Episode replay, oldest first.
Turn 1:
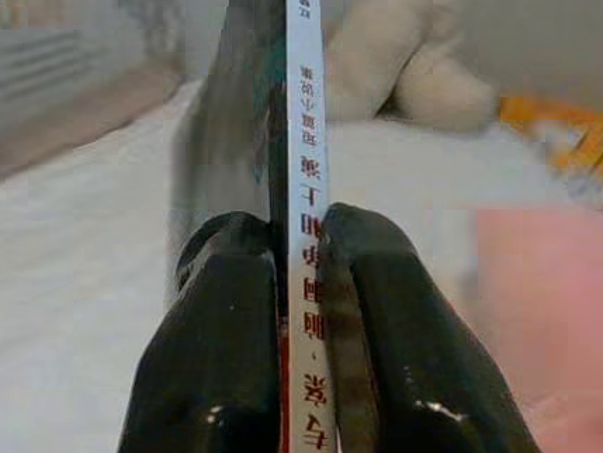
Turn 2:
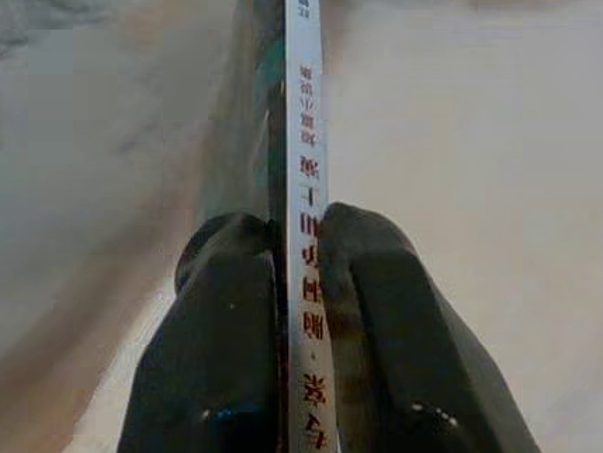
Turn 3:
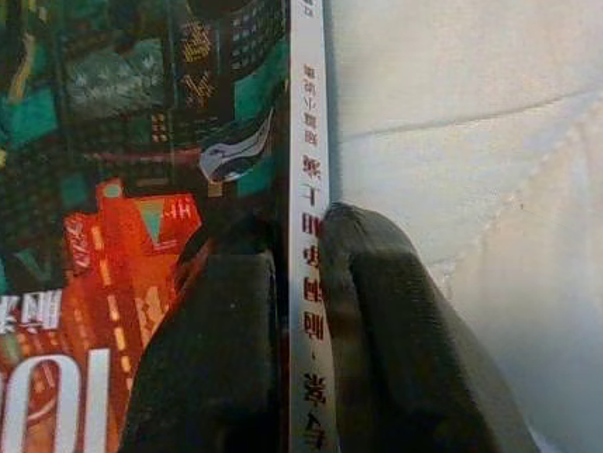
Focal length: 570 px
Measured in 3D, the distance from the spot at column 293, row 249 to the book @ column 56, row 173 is seventy-nine millimetres.
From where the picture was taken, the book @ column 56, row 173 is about one hundred forty-two millimetres away.
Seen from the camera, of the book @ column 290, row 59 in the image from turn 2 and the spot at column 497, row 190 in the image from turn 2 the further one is the spot at column 497, row 190 in the image from turn 2.
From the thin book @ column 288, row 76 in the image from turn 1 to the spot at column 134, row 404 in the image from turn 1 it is sixty-four millimetres.
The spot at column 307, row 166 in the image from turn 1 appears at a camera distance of ninety-eight millimetres.
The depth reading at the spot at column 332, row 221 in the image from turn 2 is eighty-nine millimetres.
